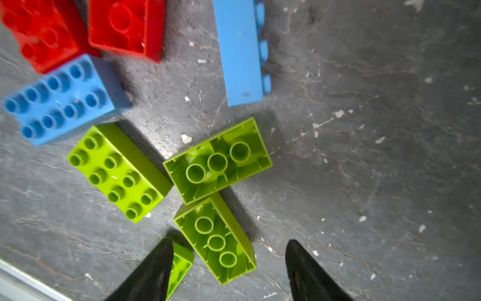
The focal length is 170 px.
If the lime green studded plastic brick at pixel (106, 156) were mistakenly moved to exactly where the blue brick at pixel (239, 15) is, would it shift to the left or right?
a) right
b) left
a) right
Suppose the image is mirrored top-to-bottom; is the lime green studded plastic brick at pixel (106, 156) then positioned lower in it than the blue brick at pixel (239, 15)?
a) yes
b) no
b) no
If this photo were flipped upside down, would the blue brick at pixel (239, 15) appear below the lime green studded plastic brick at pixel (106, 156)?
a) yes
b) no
a) yes
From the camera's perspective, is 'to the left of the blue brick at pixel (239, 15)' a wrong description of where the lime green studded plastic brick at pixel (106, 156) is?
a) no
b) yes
a) no
